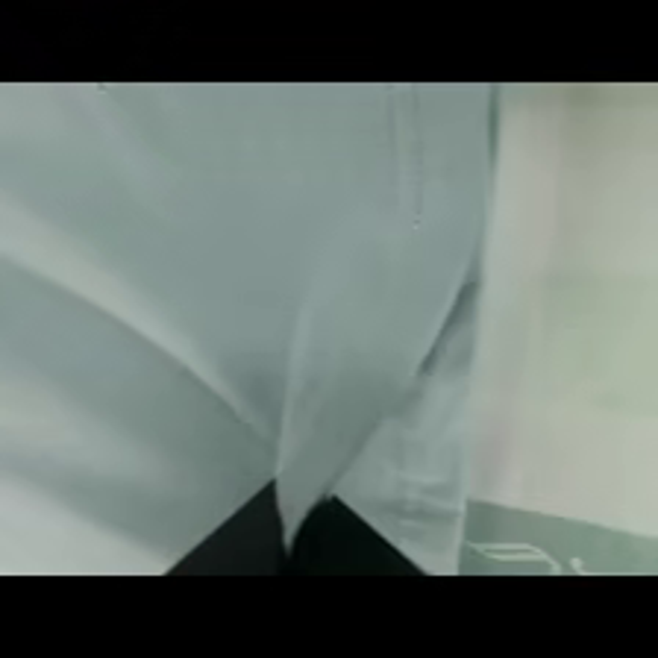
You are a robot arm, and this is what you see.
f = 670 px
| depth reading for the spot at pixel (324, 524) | 158 mm. |
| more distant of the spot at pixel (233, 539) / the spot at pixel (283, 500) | The spot at pixel (283, 500). |
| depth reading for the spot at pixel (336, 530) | 153 mm. |
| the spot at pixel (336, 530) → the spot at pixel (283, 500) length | 27 mm. |
